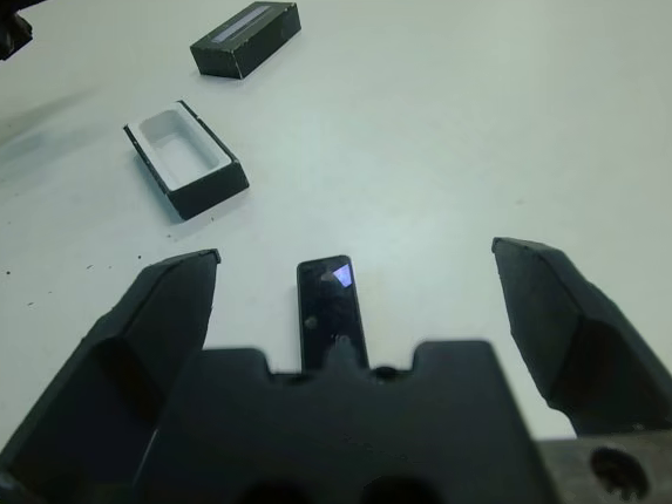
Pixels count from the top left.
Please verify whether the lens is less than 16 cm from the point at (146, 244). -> No.
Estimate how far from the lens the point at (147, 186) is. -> 25.9 cm.
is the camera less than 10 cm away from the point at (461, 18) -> No.
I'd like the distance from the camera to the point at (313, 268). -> 17.7 cm.
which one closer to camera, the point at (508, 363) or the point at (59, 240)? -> The point at (508, 363).
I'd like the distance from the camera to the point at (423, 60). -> 32.2 cm.
